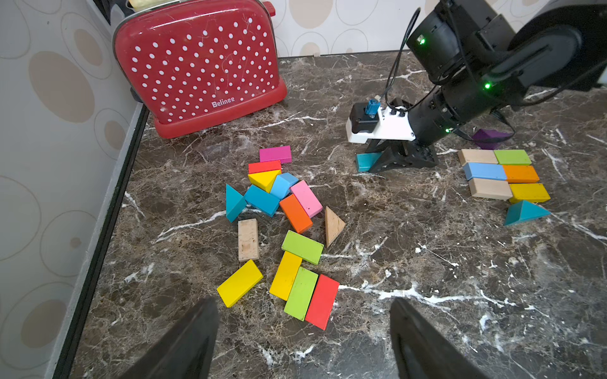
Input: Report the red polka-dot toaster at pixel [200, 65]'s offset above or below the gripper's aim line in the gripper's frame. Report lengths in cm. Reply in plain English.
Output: Move 10.1 cm up.
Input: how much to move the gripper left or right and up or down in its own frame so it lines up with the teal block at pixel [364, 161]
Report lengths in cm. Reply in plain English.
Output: It's 11.9 cm right and 4.6 cm down.
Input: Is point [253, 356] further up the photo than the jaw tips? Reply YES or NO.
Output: NO.
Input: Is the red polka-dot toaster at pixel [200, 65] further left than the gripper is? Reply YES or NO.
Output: YES.
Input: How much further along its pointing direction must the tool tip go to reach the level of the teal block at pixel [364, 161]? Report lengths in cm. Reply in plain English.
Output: Roughly 31.0 cm.
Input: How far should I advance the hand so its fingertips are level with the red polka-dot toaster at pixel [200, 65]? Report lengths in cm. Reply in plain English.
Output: 33.5 cm ahead.
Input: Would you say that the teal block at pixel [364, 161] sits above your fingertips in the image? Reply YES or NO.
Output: YES.
